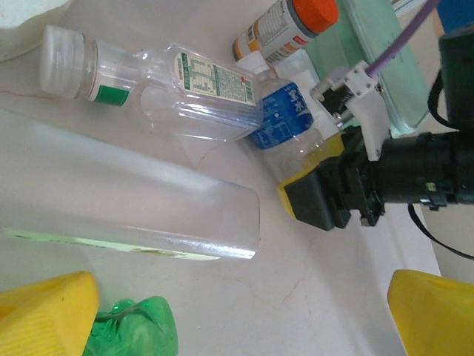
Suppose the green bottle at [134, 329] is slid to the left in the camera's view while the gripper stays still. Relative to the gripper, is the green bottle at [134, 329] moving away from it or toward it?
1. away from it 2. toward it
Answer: 1
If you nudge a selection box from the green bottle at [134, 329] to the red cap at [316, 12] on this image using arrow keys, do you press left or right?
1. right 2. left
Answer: 1
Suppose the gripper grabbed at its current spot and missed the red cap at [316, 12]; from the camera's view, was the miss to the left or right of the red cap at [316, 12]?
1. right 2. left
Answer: 2
